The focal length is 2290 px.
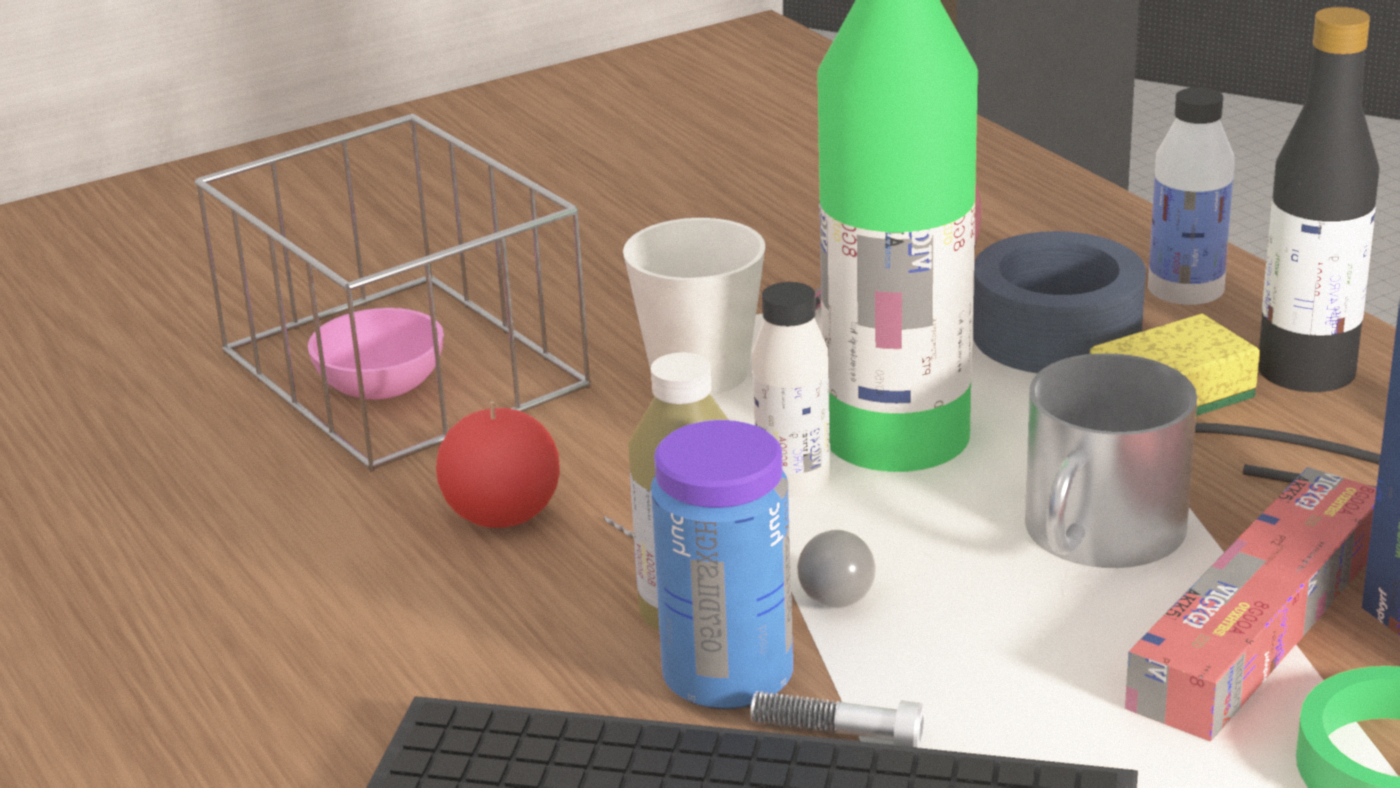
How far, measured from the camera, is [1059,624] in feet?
3.94

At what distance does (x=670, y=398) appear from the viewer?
3.781 ft

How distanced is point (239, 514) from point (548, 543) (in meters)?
0.19

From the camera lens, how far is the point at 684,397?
1.15m

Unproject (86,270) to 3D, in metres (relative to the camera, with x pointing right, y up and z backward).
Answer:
(-0.434, 0.087, -1.623)

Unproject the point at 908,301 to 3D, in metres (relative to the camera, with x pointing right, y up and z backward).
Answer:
(0.117, 0.052, -1.286)

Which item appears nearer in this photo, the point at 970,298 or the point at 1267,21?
the point at 970,298

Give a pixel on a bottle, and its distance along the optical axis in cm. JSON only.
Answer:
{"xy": [1322, 220], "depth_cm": 134.6}

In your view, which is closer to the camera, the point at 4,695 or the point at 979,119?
the point at 4,695

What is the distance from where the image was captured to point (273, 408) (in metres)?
1.44

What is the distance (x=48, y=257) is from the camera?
1644mm

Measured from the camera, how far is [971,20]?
2.86 meters

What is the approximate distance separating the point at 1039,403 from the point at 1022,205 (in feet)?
1.35

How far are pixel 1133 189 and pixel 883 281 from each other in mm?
2251

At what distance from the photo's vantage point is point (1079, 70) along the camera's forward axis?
2.98m

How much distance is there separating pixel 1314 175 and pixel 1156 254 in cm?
18.4

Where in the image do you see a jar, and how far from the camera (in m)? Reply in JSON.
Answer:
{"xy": [722, 563], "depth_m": 1.100}

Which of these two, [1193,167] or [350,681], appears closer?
[350,681]

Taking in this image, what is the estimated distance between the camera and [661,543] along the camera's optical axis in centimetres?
111.5
